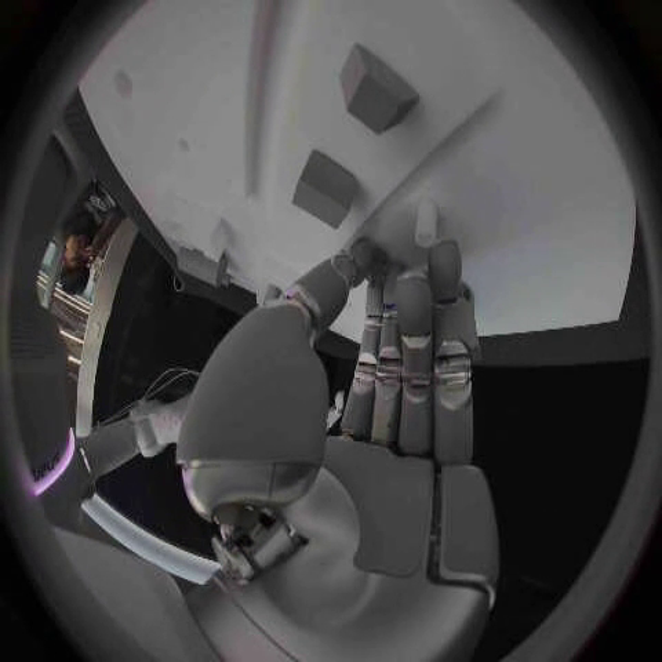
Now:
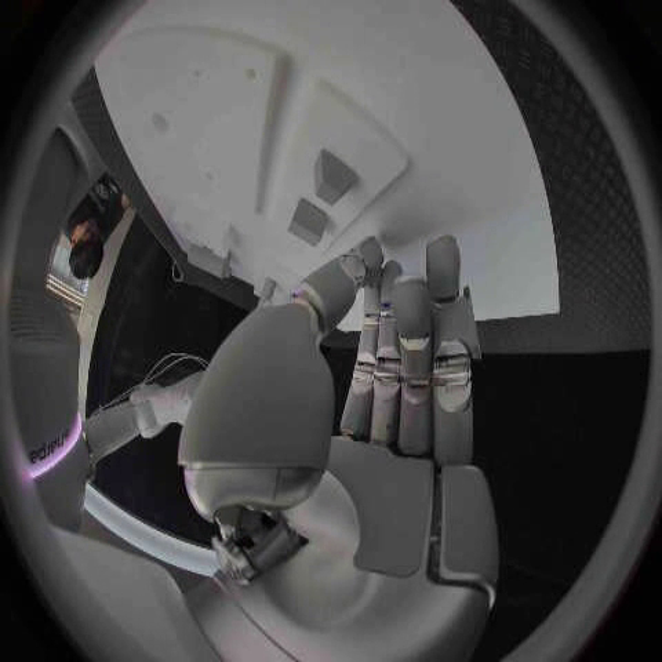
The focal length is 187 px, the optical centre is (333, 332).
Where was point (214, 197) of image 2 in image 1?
[196, 179]
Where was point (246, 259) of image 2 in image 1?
[244, 263]
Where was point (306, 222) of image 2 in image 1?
[326, 185]
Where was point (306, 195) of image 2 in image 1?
[322, 142]
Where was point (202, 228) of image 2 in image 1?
[186, 224]
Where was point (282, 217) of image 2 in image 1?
[284, 192]
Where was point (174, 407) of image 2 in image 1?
[174, 426]
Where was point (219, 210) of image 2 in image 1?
[205, 197]
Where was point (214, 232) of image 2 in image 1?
[200, 227]
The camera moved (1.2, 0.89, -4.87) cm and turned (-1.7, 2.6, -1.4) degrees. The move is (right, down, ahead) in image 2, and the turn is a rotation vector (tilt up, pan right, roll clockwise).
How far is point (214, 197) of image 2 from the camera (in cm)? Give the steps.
Match in image 1: (196, 179)
Lens distortion: too large to triangulate
Estimated depth ≈ 13.3 cm
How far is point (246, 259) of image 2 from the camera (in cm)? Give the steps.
Match in image 1: (244, 263)
Lens distortion: too large to triangulate
Estimated depth ≈ 24.6 cm
